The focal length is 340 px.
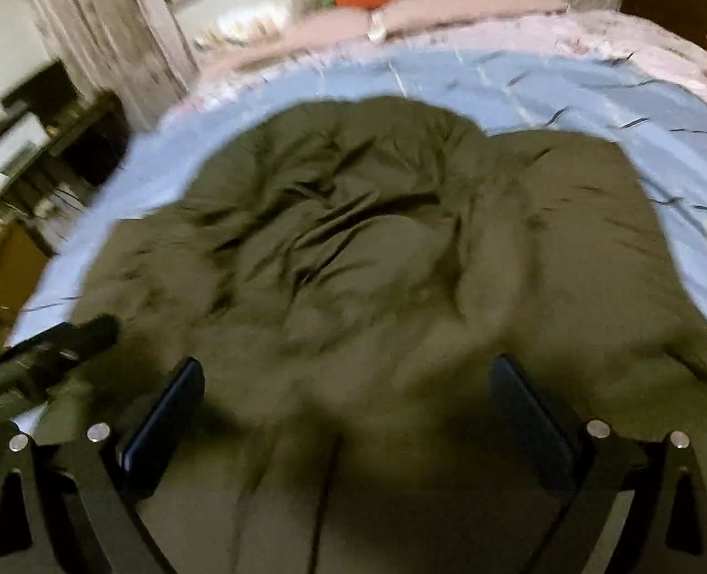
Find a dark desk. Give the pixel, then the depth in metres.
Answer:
[70,132], 1.068 metres

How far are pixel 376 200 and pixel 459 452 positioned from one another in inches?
6.17

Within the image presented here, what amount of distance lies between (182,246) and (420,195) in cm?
18.3

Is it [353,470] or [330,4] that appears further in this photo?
[330,4]

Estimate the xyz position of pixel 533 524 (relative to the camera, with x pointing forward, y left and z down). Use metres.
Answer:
(0.113, -0.083, 0.112)

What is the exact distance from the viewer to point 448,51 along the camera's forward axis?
59.4cm

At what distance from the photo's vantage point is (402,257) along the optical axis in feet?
0.63

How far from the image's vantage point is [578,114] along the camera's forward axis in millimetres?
334

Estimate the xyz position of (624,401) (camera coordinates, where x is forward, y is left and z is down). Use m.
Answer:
(0.132, -0.144, 0.065)

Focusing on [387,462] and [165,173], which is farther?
[165,173]

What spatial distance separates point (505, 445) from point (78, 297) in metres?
0.44

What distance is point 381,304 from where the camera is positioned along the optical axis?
0.19m

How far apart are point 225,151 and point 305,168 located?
9.1 centimetres

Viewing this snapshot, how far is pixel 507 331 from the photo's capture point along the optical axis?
0.17m

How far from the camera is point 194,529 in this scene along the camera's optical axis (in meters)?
0.15

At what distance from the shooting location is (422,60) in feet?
1.91

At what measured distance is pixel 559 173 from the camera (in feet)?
0.73

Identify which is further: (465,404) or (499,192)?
(499,192)
